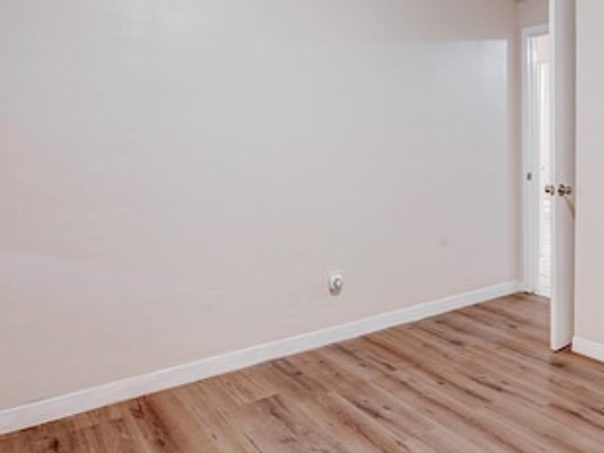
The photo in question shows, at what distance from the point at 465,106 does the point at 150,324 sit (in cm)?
258

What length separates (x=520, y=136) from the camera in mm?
4089

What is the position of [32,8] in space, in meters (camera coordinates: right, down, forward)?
(-1.17, -1.00, 2.56)

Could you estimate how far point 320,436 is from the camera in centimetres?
247

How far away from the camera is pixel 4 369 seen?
2759mm

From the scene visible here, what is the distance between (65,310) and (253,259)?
0.91m

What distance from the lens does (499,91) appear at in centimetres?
394

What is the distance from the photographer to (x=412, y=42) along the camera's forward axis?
3.50 metres

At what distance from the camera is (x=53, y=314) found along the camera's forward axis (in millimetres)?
2803

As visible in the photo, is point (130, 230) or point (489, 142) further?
point (489, 142)

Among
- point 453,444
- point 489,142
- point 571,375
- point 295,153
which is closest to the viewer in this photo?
point 453,444

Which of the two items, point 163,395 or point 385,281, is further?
point 385,281

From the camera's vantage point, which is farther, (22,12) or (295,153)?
(295,153)

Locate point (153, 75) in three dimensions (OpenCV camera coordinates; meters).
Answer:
(-0.73, -0.80, 2.83)

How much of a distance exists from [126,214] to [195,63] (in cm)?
85

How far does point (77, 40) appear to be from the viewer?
2657 millimetres

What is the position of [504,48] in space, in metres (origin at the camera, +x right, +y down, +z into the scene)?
(1.71, -1.50, 3.93)

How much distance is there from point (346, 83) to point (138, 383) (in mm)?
2020

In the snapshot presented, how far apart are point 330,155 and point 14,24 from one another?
169 centimetres

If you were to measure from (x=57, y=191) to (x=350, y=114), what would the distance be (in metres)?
1.63

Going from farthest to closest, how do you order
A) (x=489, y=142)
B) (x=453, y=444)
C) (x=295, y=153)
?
(x=489, y=142) > (x=295, y=153) > (x=453, y=444)

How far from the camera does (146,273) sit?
117 inches

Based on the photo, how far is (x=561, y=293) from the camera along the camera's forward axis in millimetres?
2981
